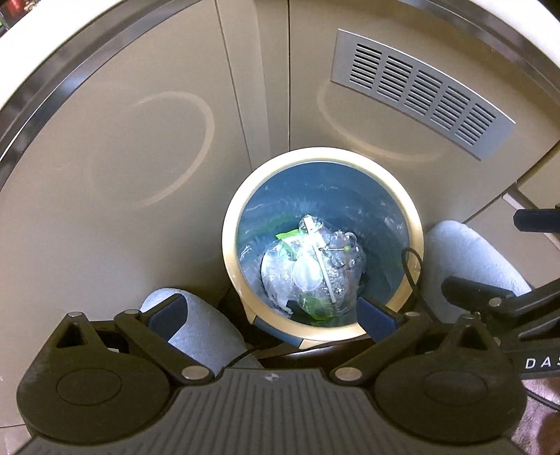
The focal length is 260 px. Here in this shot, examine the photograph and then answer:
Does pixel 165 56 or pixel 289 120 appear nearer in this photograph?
pixel 165 56

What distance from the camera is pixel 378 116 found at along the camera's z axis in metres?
0.31

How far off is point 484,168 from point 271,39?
31.3cm

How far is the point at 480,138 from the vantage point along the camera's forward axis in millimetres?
225

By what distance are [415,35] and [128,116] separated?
0.915 ft

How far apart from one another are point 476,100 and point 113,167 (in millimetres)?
367

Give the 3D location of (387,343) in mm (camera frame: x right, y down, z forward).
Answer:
(37, 34, 73)

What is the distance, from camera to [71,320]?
75 mm

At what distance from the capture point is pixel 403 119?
28.7 centimetres

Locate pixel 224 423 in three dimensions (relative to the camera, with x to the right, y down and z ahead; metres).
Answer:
(-0.010, 0.038, 0.043)

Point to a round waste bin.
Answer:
(324, 326)

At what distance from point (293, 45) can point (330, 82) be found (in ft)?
0.23

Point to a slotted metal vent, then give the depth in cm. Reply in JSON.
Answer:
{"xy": [420, 91], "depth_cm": 23.4}

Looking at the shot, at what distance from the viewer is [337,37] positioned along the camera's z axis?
0.755 feet

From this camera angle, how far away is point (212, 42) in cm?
18.4

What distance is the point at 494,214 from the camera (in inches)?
11.25

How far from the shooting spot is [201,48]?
17.9 cm

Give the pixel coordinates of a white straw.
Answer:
(320,259)

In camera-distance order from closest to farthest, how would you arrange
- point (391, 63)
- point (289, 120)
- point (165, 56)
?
point (165, 56) < point (391, 63) < point (289, 120)

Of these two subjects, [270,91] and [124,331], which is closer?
[124,331]
